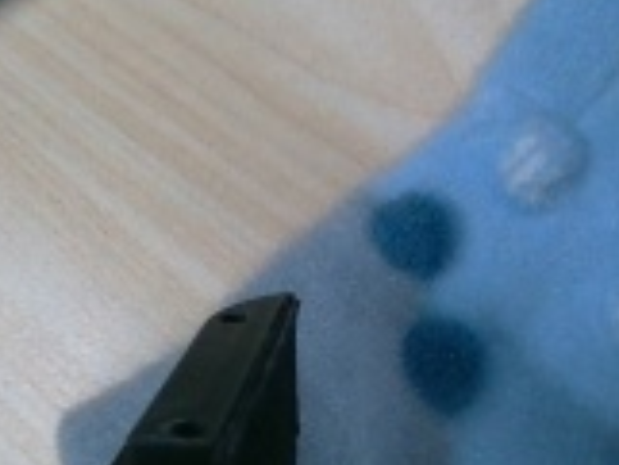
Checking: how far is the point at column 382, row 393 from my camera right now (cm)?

12.0 cm.

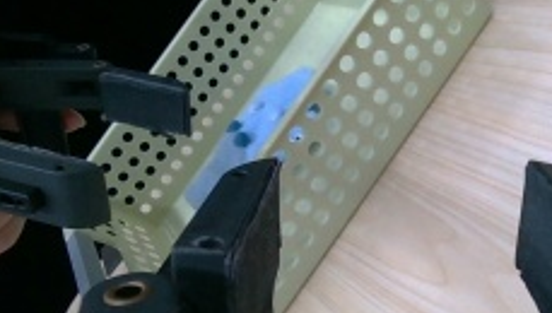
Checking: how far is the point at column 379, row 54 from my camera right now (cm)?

28.1 cm.

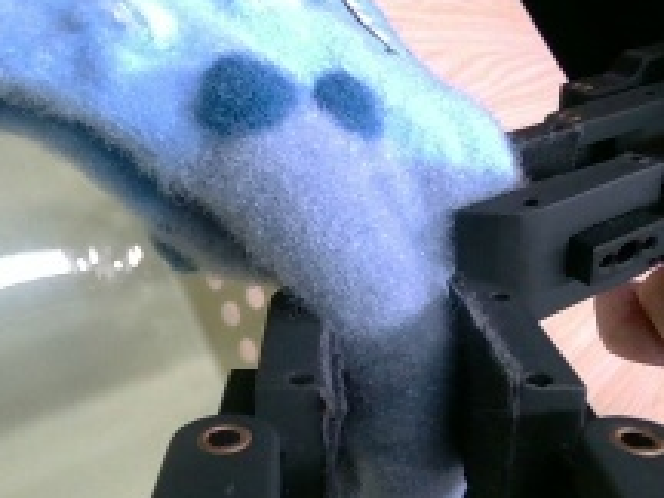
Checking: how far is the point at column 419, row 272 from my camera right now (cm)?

9.6 cm.

